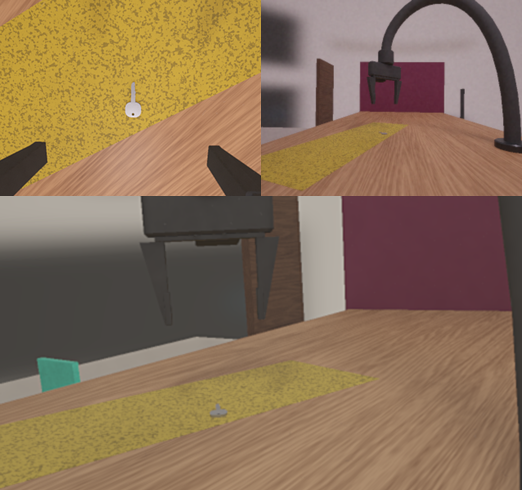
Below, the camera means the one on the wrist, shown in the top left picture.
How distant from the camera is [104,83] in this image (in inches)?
8.61

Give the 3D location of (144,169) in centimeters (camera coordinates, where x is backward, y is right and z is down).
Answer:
(-24.2, 2.3, 10.9)

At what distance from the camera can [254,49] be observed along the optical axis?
0.617ft

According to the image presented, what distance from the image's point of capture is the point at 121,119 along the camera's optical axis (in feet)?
0.747

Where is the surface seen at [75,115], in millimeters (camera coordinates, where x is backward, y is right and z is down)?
(-233, -78, 25)

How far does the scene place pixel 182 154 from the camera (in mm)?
230

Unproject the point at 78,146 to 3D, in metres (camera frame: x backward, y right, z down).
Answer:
(-0.244, -0.076, 0.072)

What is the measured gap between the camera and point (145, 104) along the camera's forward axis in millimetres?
219

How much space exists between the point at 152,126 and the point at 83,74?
0.121 metres

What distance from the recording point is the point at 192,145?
22.6cm

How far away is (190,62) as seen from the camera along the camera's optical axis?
200 mm

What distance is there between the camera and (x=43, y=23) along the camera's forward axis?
0.689ft

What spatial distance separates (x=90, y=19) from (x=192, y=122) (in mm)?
196

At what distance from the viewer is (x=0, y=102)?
24.1 cm

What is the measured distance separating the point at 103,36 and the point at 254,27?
19.4 cm
